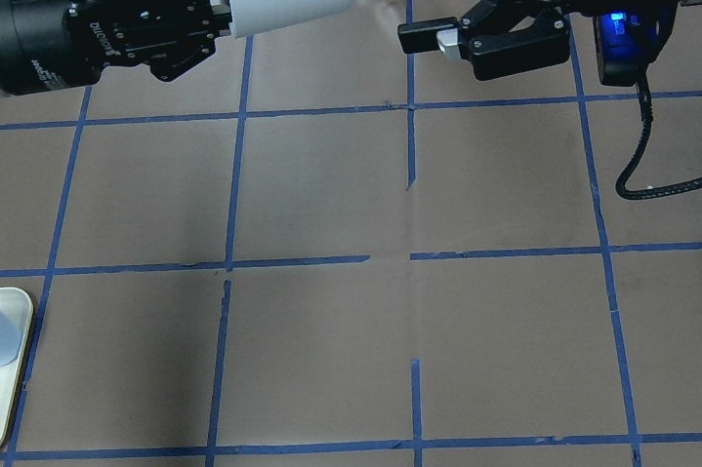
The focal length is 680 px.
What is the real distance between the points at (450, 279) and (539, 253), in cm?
11.9
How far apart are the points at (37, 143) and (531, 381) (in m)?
0.78
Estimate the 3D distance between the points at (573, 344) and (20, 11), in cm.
65.2
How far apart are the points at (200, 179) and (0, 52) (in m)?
0.50
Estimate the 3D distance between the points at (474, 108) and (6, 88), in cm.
64.6
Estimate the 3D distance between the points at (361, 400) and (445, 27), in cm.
49.9
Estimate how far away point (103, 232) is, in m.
0.93
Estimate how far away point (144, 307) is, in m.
0.87
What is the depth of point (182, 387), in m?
0.83
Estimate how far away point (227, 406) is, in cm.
82.0
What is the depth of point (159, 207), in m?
0.94
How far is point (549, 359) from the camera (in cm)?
82.1
